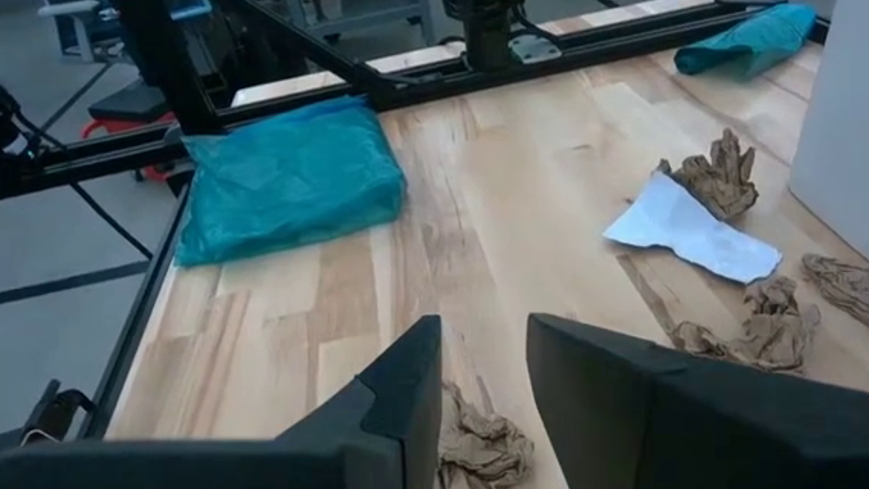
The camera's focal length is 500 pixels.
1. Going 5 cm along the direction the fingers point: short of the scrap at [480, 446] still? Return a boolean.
True
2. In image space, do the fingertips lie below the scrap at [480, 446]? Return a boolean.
False
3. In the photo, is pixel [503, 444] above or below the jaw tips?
Below
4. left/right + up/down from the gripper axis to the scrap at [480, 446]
Right by 1.2 cm; down by 12.7 cm
